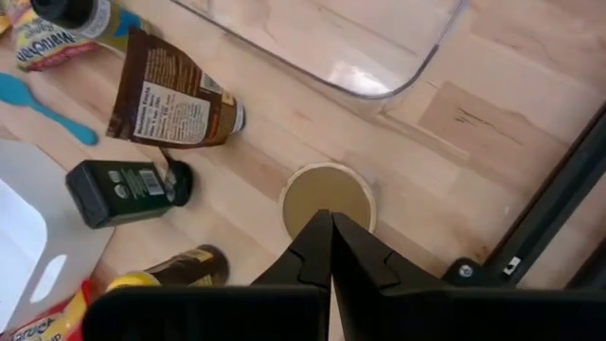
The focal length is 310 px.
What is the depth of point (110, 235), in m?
0.354
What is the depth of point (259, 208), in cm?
30.8
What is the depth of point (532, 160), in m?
0.246
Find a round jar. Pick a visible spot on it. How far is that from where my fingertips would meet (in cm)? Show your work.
Where the fingertips would meet: pixel (332, 224), depth ~ 10.9 cm
Round jar: pixel (329, 197), depth ~ 18.0 cm
Ahead = object depth - fingertip depth = 18.0 - 10.9 = 7.1 cm
Right of the fingertips ~ 0.5 cm
Down from the fingertips ~ -0.4 cm
Straight-line distance = sqrt(ahead**2 + right**2 + down**2) = sqrt(7.1**2 + 0.5**2 + (-0.4)**2) = 7.1 cm
